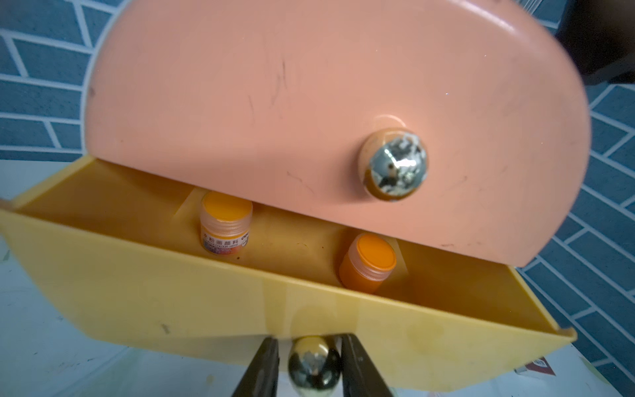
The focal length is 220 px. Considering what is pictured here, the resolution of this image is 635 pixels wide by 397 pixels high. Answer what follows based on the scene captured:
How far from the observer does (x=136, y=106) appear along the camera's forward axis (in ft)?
0.225

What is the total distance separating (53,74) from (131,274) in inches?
13.25

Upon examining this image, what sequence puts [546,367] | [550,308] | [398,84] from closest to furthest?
1. [398,84]
2. [546,367]
3. [550,308]

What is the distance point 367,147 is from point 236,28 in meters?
0.046

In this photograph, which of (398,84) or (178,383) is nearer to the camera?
(398,84)

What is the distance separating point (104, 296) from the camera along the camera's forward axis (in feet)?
0.275

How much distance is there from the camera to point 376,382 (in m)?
0.066

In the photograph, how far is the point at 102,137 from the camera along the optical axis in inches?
2.86

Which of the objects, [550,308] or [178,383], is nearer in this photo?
[178,383]

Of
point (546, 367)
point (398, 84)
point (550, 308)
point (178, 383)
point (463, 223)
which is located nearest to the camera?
point (398, 84)

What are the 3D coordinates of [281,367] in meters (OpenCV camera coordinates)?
(-0.015, 0.073, 0.113)

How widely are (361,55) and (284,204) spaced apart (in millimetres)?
49

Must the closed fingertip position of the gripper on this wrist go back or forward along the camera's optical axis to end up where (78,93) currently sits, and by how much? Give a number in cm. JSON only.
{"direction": "forward", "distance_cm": 17.7}

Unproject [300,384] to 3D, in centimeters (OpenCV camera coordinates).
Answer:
(-0.4, 6.2, 8.6)

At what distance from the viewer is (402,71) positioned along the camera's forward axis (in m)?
0.063

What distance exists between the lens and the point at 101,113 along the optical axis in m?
0.070

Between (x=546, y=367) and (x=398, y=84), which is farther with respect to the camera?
(x=546, y=367)

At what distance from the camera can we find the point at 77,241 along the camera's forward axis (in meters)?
0.067

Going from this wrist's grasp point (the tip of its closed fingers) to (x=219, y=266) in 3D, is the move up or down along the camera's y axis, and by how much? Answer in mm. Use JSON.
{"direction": "up", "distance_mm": 34}

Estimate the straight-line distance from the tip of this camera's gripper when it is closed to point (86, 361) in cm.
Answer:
20.0

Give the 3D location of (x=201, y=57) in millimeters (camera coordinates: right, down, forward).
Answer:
(-30, -41, 62)

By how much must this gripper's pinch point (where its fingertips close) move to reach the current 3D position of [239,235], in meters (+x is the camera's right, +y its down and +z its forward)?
(-0.048, -0.036, 0.056)

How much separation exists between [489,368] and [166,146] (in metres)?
0.173

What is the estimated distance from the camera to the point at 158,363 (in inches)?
7.28

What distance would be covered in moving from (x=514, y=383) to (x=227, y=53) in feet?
1.419

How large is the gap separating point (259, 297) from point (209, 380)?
0.538ft

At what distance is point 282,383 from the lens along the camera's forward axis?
0.580 feet
